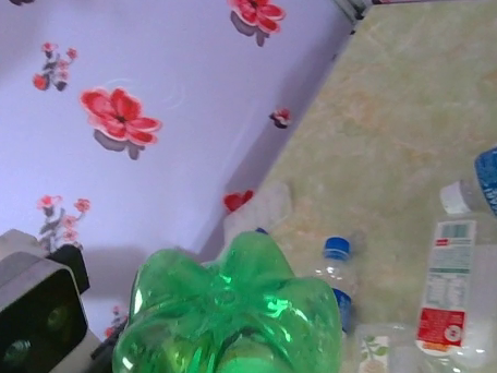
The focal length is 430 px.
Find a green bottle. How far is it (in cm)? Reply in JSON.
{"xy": [227, 360], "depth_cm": 10.4}
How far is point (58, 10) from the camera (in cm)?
53.7
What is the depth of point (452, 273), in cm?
35.8
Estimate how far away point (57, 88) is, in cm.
56.6
